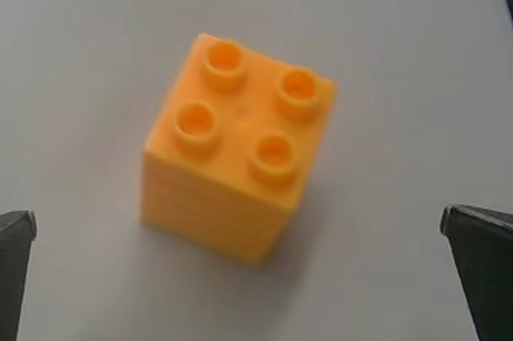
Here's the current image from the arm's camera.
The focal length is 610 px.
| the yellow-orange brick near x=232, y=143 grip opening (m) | 0.03 |
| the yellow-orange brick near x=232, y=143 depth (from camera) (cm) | 11 |
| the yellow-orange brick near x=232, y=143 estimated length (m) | 0.04 |
